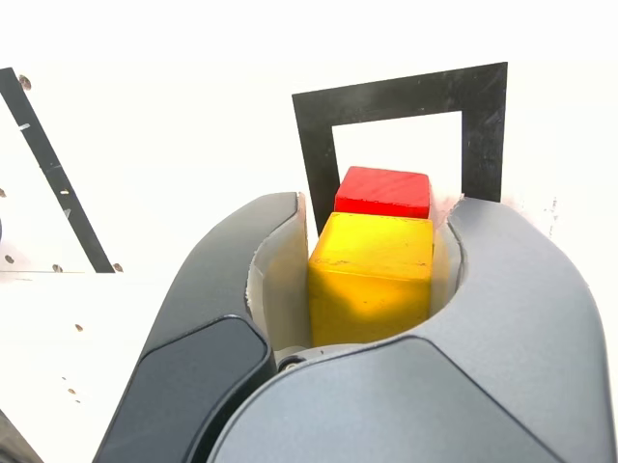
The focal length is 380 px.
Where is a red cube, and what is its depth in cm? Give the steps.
Location: (383, 193)
Opposite edges: (338, 188), (430, 196)
Size in pixels = √((430 - 338)² + (196 - 188)²) = 92 px
Actual size ≈ 4.1 cm
Distance = focal length · actual size / size in pixels = 380 · 4.1 / 92 = 16.9 cm
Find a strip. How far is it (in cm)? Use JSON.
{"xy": [47, 174], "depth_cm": 26.0}
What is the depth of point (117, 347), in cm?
34.2
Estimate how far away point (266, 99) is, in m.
0.19
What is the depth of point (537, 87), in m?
0.16
